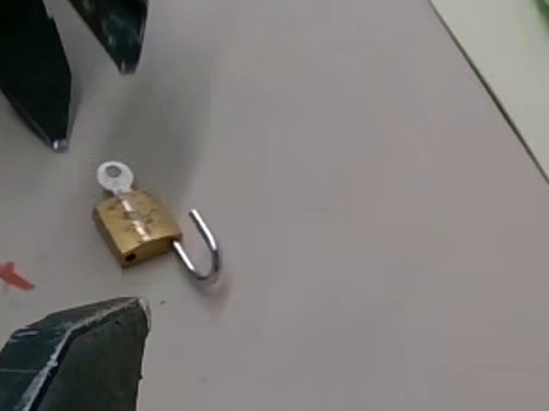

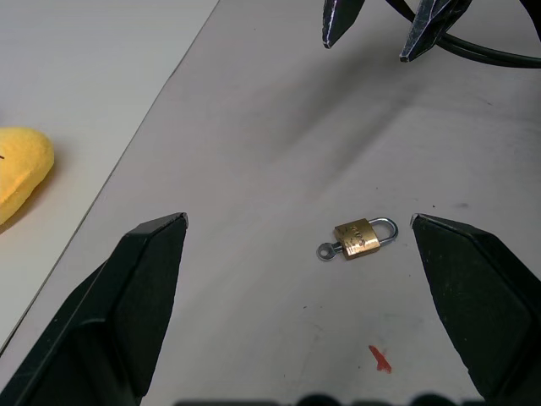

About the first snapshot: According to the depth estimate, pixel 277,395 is 22.0 cm from the camera.
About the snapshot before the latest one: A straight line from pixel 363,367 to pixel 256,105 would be 11.8 cm long.
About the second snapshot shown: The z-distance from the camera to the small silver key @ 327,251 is 22.0 cm.
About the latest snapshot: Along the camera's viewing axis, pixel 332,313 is 19.7 cm out.
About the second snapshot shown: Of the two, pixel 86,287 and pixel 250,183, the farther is pixel 250,183.
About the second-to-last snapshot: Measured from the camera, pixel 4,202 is 25.1 cm away.
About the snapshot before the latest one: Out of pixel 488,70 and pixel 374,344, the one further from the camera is pixel 488,70.
